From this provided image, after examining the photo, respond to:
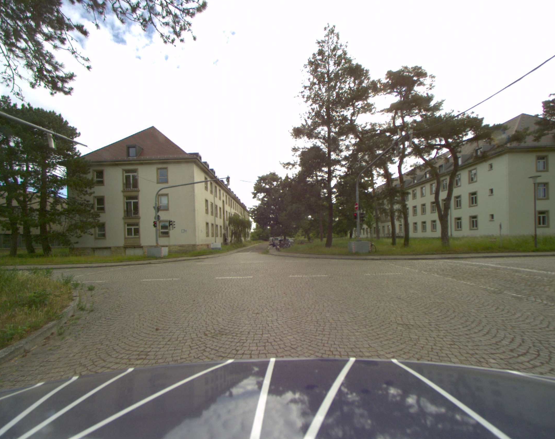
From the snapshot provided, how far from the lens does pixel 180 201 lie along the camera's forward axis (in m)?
30.6

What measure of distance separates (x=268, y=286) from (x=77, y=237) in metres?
26.8

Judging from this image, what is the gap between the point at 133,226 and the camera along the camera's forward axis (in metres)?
30.5

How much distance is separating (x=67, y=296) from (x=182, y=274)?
16.6ft

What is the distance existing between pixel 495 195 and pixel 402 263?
30.2m

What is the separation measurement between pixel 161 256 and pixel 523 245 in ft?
95.4

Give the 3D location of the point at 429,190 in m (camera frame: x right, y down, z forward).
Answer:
(29.09, -5.41, 46.85)

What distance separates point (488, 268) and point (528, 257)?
25.7ft

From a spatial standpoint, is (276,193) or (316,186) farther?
(276,193)

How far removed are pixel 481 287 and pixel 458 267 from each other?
4502mm

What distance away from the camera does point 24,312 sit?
478 centimetres

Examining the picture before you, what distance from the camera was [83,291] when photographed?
800 centimetres

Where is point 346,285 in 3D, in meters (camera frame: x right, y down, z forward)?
(2.33, 2.27, 7.98)

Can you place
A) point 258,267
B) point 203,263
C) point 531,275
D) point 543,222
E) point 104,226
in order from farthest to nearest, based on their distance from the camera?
point 543,222, point 104,226, point 203,263, point 258,267, point 531,275

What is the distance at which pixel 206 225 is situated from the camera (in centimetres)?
3459

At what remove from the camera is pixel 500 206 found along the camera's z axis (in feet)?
105

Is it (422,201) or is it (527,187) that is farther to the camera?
(422,201)

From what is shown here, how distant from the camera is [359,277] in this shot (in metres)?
9.34

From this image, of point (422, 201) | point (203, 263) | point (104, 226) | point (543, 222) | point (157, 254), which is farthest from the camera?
point (422, 201)

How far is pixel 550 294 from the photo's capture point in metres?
6.52

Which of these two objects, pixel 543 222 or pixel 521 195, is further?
pixel 543 222

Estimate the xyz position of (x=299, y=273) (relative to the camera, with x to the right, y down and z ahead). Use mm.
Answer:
(970, 2468, 10639)

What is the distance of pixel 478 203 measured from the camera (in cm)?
3546
